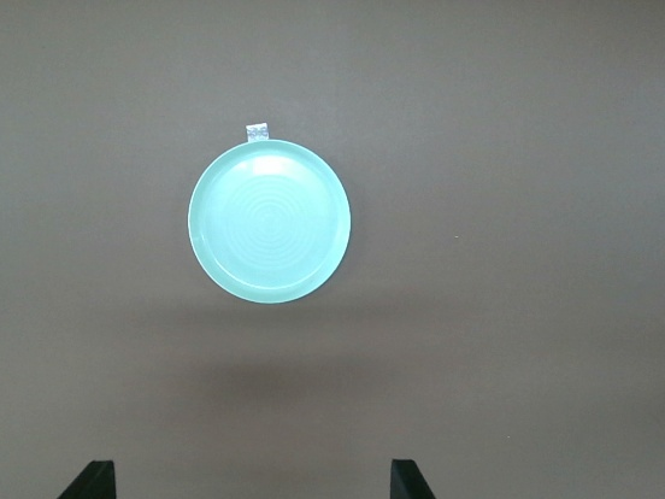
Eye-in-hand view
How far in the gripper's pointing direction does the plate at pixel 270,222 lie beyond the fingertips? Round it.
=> 39 centimeters
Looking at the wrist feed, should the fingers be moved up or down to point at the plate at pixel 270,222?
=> up
